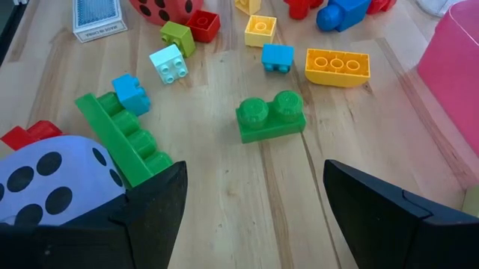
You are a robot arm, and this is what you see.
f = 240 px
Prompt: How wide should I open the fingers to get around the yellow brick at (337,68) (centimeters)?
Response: 3.7

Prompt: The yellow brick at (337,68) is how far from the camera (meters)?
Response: 0.250

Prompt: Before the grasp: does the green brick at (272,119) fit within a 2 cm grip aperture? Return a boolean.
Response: False

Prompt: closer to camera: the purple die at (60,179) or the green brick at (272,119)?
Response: purple die

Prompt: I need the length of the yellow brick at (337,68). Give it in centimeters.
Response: 6.4

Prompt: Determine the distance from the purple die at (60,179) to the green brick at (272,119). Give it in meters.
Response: 0.167

